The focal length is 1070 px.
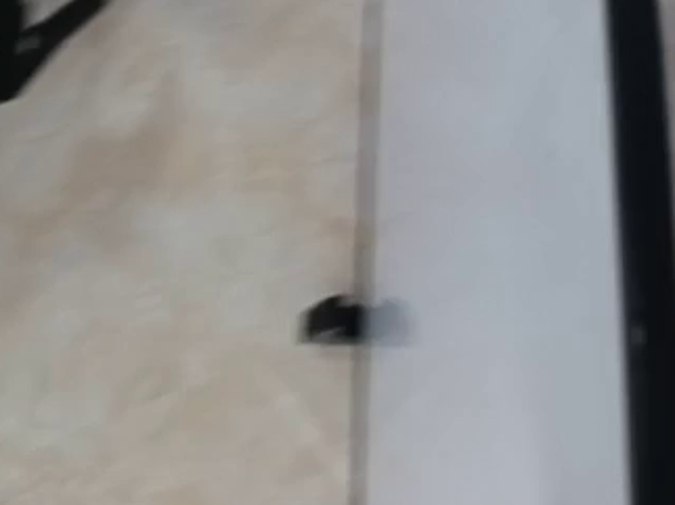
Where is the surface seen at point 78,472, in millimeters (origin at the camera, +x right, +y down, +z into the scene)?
(-113, 96, 459)

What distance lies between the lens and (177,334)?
460mm

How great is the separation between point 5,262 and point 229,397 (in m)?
0.14

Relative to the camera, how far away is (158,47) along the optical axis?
509mm

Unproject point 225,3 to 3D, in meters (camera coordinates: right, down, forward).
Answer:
(-0.054, -0.119, 0.502)

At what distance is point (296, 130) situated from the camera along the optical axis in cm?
46.7

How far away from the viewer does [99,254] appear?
48.7 centimetres

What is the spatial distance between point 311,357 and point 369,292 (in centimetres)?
3.9

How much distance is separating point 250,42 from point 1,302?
170 millimetres

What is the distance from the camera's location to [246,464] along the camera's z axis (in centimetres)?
43.2

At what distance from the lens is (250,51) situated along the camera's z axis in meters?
0.49

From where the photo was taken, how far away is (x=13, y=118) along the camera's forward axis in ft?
1.74

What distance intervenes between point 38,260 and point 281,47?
5.99 inches

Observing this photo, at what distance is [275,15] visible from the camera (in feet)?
1.60

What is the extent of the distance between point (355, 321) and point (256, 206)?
0.254ft

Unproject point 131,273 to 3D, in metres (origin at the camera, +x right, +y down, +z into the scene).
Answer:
(-0.093, 0.010, 0.478)

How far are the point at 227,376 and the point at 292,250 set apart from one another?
0.06m

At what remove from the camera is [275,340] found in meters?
0.44
